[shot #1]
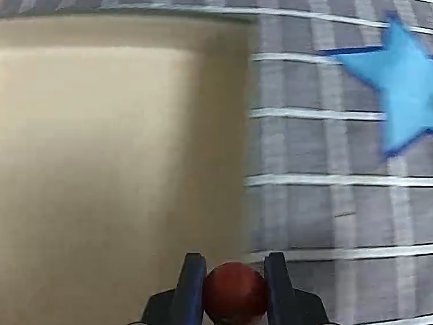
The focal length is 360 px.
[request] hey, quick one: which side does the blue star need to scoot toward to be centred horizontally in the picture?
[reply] Left.
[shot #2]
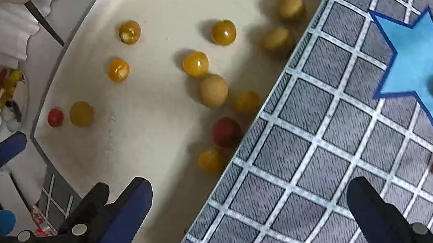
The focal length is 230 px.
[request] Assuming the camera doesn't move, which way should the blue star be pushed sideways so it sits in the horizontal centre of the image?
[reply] Left.
